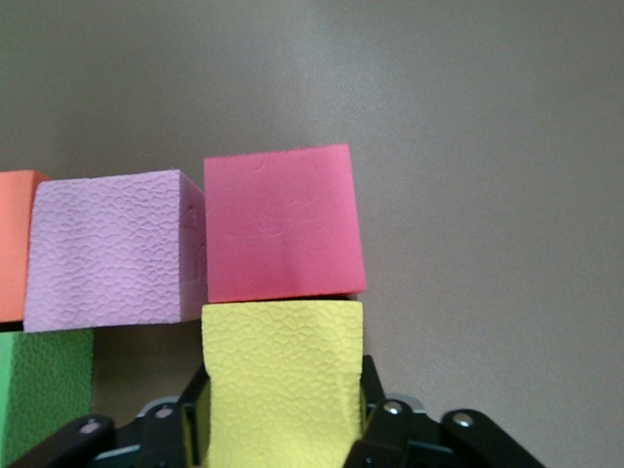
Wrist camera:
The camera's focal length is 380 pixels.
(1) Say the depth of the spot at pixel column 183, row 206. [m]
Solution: Approx. 0.147 m.
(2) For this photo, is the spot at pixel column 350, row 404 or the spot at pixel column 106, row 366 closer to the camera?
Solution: The spot at pixel column 350, row 404.
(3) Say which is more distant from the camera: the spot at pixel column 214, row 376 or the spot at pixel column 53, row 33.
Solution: The spot at pixel column 53, row 33.
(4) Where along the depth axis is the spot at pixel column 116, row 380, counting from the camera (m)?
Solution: Approx. 0.194 m.
